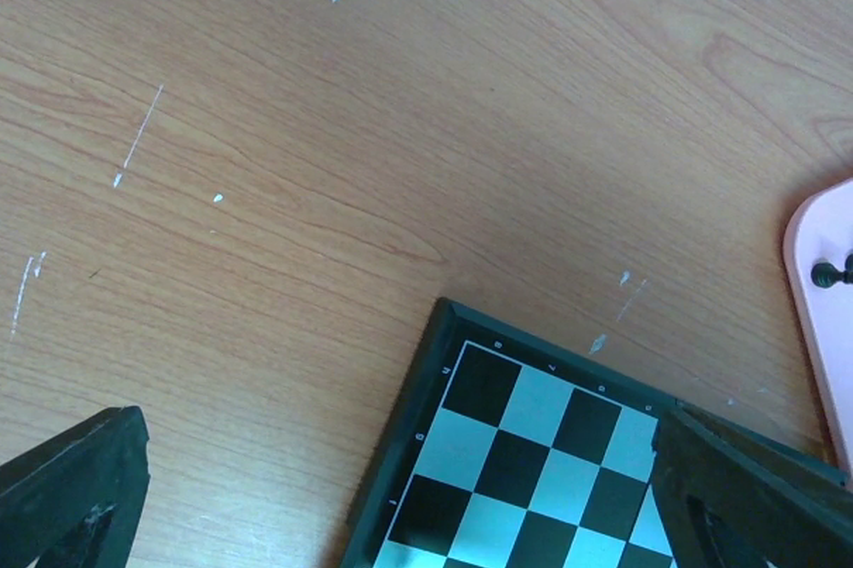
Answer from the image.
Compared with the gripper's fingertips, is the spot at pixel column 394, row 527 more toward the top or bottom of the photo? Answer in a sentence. The spot at pixel column 394, row 527 is closer to the bottom edge than the gripper's fingertips.
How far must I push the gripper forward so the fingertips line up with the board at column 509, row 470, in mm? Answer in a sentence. The gripper's remaining advance to be level with the board at column 509, row 470 is 121 millimetres.
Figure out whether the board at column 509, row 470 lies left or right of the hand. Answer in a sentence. Compared with the jaws, the board at column 509, row 470 is off to the right.
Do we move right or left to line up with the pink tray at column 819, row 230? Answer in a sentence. Aligning the TCP with the pink tray at column 819, row 230 requires a shift to the right.
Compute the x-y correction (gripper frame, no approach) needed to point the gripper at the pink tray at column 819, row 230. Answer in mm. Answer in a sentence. To center the pink tray at column 819, row 230 on the tool axis, the gripper moves 257 millimetres to the right and 62 millimetres down.
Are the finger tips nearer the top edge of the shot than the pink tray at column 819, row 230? No.
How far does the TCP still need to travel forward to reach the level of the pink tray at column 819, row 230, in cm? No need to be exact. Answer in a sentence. To be level with the pink tray at column 819, row 230, the gripper must still advance 24 centimetres.
